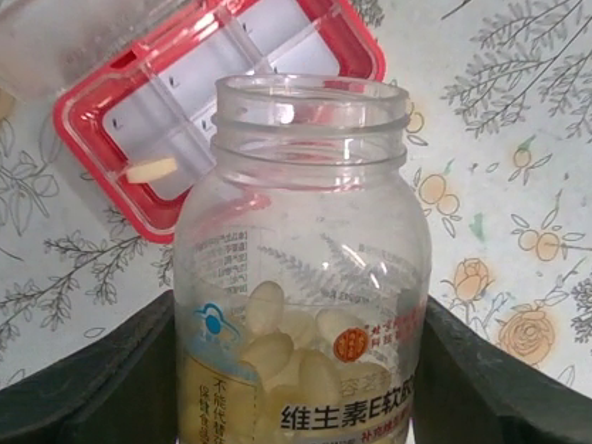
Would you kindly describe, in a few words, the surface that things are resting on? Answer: A white floral-patterned surface
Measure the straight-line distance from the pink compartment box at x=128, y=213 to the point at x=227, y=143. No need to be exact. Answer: 5 inches
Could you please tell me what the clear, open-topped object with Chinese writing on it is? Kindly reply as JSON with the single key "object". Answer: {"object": "jar"}
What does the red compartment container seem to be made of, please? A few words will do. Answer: Plastic
